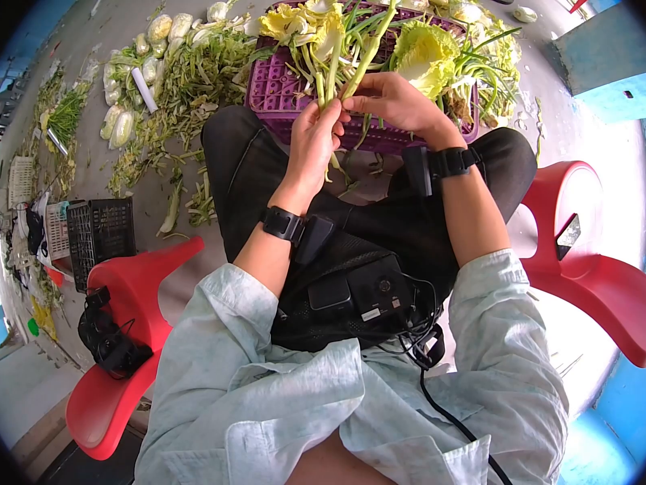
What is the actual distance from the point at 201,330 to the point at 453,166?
1.272 feet

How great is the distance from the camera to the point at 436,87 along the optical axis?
42.5 cm

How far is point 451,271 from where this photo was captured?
0.34 metres

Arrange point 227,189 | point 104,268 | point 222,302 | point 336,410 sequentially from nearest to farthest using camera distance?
point 336,410 → point 222,302 → point 227,189 → point 104,268

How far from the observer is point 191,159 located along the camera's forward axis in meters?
0.94

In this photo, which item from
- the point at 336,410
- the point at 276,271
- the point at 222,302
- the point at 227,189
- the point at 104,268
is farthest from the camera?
the point at 104,268

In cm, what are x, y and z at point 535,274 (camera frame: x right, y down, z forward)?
(62.8, 9.1, 53.2)

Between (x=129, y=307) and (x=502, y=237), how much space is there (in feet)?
3.10

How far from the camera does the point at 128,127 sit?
886 millimetres

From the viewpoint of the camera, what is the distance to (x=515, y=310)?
0.23m

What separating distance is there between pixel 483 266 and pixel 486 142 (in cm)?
22.3

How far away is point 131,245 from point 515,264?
1442 mm

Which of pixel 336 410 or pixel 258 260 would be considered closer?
pixel 336 410

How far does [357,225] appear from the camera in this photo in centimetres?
38.2

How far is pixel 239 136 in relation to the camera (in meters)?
0.40

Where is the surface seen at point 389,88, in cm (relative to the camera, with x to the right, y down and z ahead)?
(8.6, -20.3, 27.3)

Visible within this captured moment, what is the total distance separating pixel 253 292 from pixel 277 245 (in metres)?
0.07

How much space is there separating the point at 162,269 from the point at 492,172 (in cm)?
92.9

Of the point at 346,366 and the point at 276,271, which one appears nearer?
the point at 346,366

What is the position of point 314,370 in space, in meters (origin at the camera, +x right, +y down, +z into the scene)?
(-0.008, 0.113, 0.199)

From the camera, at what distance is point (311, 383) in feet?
0.64

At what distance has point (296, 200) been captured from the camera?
31.8cm
